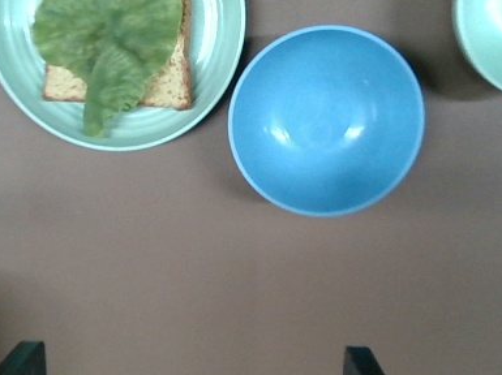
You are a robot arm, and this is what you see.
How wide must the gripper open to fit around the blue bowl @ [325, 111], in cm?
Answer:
About 13.5 centimeters.
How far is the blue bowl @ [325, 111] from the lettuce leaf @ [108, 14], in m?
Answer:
About 0.178 meters.
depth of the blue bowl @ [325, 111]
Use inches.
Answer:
About 15.5 inches.
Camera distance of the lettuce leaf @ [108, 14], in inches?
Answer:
About 14.4 inches.
